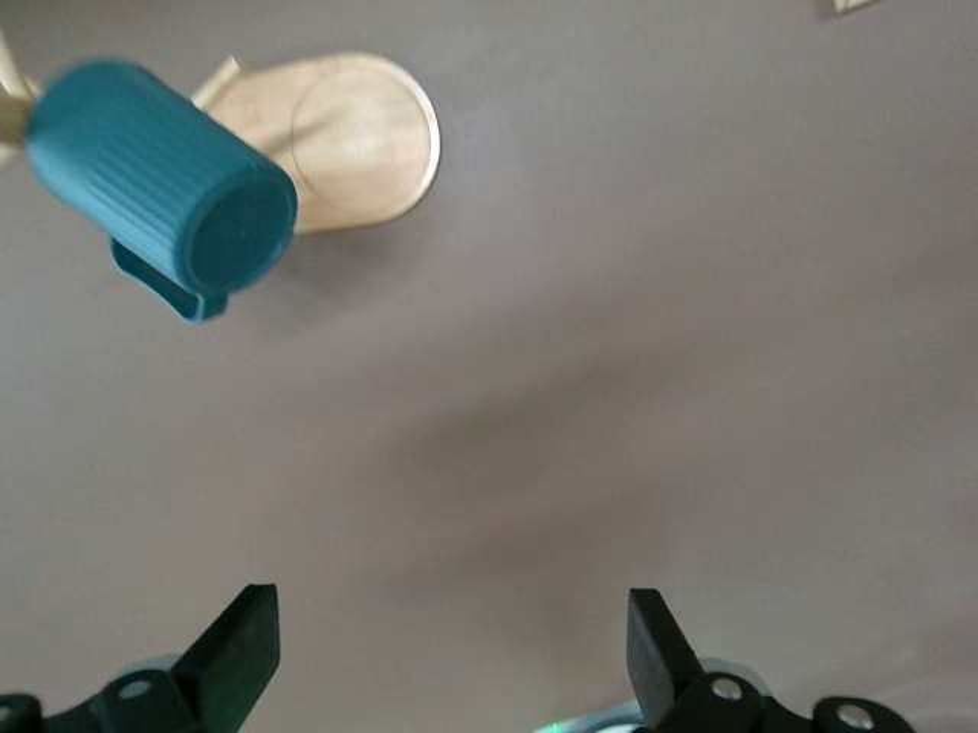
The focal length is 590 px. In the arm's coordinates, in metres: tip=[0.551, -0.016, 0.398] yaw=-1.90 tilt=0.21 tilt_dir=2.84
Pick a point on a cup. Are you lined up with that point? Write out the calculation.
Cup: pixel (161, 177)
Where the gripper would land: (479, 313)
Error right in the picture ~ -0.142 m
Error up in the picture ~ 0.118 m
Picture right, in the arm's axes = (cos(yaw), sin(yaw)) = (cos(-1.90), sin(-1.90)) = (-0.323, -0.946)
Picture up, in the arm's axes = (-sin(yaw), cos(yaw)) = (0.946, -0.323)
Move = error right * picture right + error up * picture up = -0.142 * (-0.323, -0.946) + 0.118 * (0.946, -0.323) = (0.157, 0.096) m
Target = tip + move = (0.551, -0.016) + (0.157, 0.096) = (0.708, 0.080) m
Distance to move = sqrt(0.157**2 + 0.096**2) = 0.184 m
Lined up (within 0.02 m)? 0.184 >= 0.02, so no
